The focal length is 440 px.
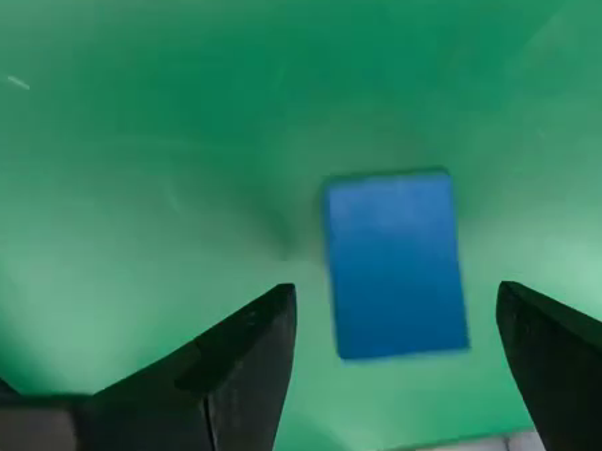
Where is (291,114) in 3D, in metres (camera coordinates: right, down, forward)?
(-0.002, -0.024, 0.095)

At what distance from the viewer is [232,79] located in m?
0.09

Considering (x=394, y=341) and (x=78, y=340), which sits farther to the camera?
(x=78, y=340)

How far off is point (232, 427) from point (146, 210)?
0.06 metres

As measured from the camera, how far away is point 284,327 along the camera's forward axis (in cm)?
9.4

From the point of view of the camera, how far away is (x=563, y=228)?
0.363 ft

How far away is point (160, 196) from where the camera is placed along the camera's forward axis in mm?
109

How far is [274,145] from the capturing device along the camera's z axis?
99mm

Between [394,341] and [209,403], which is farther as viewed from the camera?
[394,341]

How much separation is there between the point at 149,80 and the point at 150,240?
43 mm

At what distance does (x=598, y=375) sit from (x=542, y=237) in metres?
0.06

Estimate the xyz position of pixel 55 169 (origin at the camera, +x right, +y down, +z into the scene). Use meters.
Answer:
(-0.055, -0.013, 0.105)

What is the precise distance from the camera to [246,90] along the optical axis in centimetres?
9.2

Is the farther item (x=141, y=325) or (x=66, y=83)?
(x=141, y=325)

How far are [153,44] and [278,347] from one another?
0.06 metres

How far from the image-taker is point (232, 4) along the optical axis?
0.267ft

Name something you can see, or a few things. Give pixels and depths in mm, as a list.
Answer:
- blue block (394, 262): 93 mm

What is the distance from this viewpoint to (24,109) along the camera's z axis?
96 mm
